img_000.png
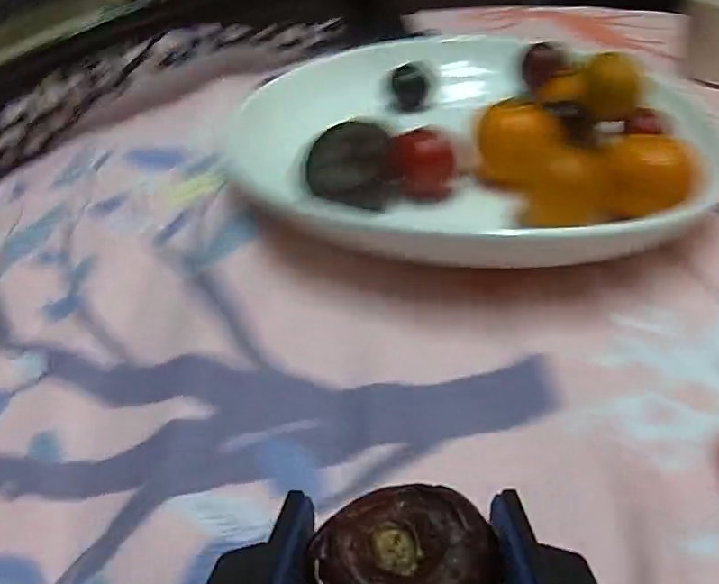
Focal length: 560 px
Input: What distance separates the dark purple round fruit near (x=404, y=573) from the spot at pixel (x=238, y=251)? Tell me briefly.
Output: It's about 16.8 cm.
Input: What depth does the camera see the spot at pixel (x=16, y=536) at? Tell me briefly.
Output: 14.3 cm from the camera.
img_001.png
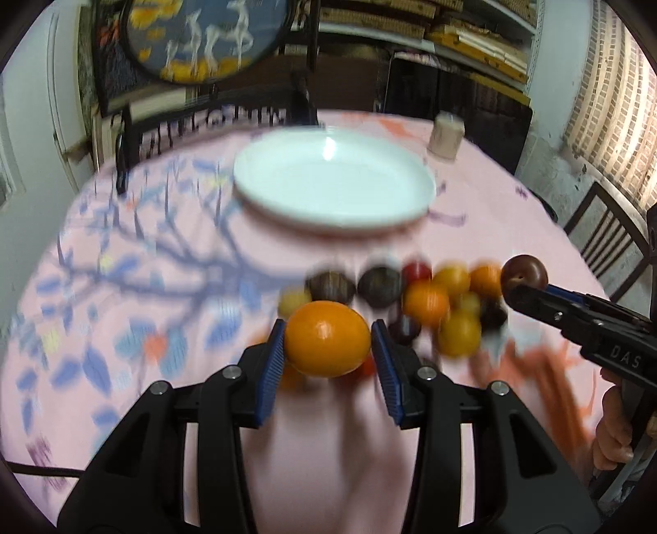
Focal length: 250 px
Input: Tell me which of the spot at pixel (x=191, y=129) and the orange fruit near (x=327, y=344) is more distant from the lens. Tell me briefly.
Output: The spot at pixel (x=191, y=129) is the farther one.
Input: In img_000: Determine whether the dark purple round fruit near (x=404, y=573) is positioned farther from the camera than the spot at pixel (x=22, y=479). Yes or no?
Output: No
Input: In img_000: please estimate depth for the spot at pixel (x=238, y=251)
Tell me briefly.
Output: About 23.6 cm from the camera.
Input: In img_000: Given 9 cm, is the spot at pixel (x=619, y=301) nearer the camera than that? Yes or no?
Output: No
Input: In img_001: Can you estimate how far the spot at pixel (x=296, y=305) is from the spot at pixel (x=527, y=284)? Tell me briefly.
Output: Approximately 16.1 cm.
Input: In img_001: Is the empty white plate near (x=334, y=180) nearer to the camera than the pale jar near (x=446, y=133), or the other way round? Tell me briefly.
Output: The nearer one is the empty white plate.
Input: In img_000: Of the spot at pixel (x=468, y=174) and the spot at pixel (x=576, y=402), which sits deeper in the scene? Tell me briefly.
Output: The spot at pixel (x=468, y=174) is farther.
